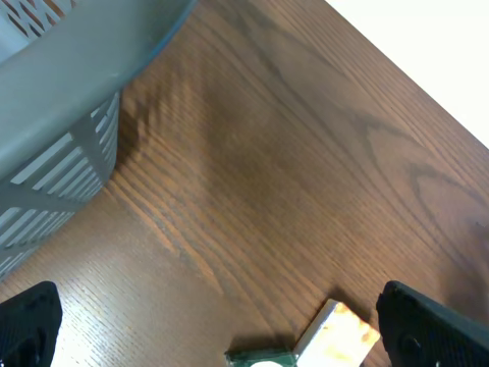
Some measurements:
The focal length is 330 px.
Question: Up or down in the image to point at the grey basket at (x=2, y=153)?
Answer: up

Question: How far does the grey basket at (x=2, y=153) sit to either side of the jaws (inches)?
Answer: 2 to the left

